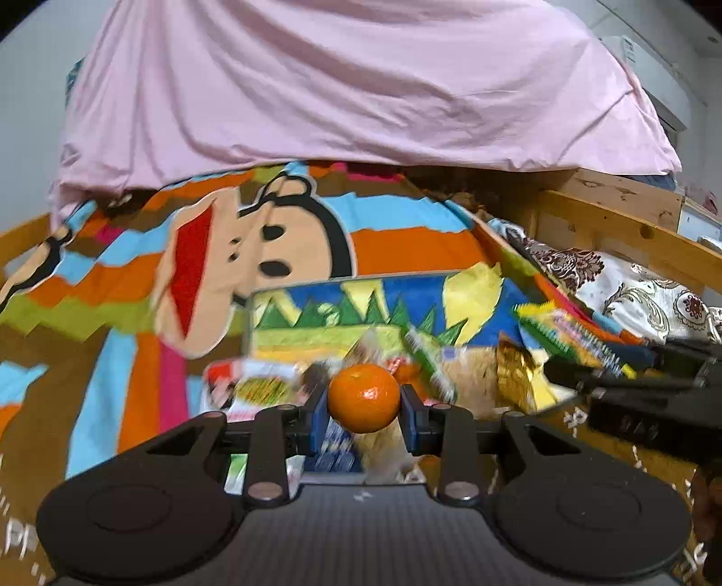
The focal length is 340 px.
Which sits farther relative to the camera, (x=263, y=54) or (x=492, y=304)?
(x=263, y=54)

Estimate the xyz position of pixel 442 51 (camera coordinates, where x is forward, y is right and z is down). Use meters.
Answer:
(0.509, 0.159, -0.529)

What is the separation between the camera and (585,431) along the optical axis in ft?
0.883

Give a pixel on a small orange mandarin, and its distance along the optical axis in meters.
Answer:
(363, 397), 0.132 meters

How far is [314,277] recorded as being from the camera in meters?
0.462

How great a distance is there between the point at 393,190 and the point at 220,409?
48.1 cm

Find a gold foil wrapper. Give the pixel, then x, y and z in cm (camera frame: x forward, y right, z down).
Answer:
(518, 374), at (32.2, 16.3, 6.5)

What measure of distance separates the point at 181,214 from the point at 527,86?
0.704 m

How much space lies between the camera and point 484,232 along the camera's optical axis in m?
0.527

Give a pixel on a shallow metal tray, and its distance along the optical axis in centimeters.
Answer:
(315, 293), 42.9 centimeters

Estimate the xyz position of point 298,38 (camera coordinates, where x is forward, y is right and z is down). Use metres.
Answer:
(0.512, -0.136, -0.572)

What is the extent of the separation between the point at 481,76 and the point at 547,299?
0.464m

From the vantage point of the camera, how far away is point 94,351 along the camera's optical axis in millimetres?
266

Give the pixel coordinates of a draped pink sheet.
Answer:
(361, 81)

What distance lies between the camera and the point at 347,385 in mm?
136

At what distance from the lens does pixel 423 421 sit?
0.107 meters

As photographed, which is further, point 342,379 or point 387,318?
point 387,318

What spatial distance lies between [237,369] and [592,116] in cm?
81.8

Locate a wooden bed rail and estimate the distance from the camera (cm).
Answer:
[632, 235], 43.6 cm

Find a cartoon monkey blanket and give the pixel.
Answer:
(270,243)

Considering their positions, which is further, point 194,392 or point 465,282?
point 465,282

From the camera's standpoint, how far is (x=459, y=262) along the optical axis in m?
0.507

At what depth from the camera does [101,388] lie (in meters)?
0.243
